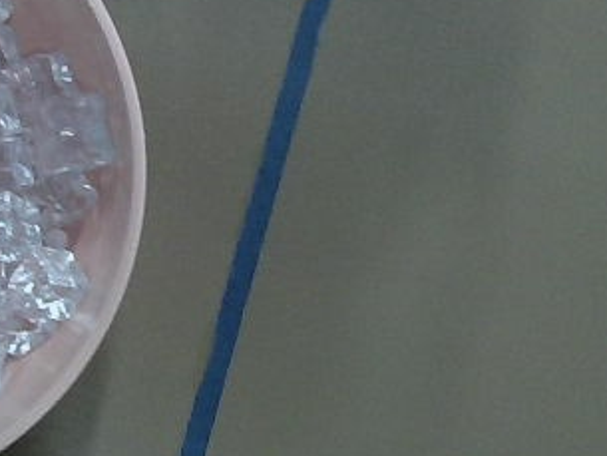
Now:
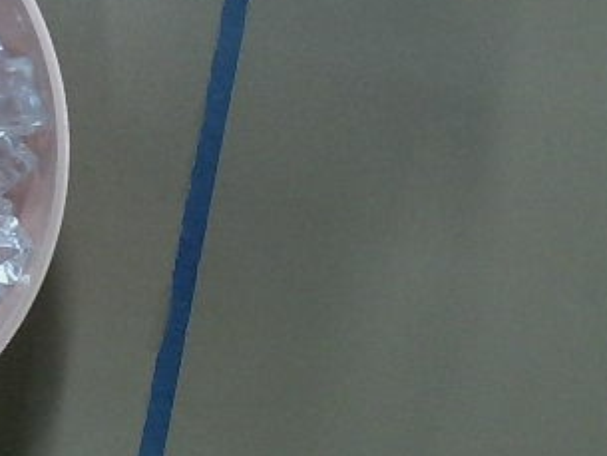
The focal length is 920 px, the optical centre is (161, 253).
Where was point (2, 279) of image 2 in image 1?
[54, 315]
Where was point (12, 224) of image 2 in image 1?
[68, 259]
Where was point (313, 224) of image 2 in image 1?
[365, 275]
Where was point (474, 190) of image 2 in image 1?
[530, 254]
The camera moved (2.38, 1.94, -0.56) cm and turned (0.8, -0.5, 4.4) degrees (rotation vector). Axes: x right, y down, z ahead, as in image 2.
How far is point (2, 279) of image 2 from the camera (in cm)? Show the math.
Match in image 1: (54, 315)
Lens distortion: small
Corrected for the turn = (54, 315) rotated by (-0.8, 0.5, -4.4) degrees = (68, 336)
Parallax in x = 68 - 2 = 66 px
Pixels from centre = 68 - 161 = -93 px
Depth = (focal length * move right - pixels from centre * move ahead) / parallax = (920 * 2.38 - (-93) * (-0.56)) / 66 = (2189.6 - 52.08) / 66 = 2137.52 / 66 = 32.4 cm
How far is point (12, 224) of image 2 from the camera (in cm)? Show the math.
Match in image 1: (68, 259)
Lens distortion: small
Corrected for the turn = (68, 259) rotated by (-0.8, 0.5, -4.4) degrees = (77, 279)
Parallax in x = 77 - 12 = 65 px
Pixels from centre = 77 - 161 = -84 px
Depth = (focal length * move right - pixels from centre * move ahead) / parallax = (920 * 2.38 - (-84) * (-0.56)) / 65 = (2189.6 - 47.04) / 65 = 2142.56 / 65 = 33.0 cm
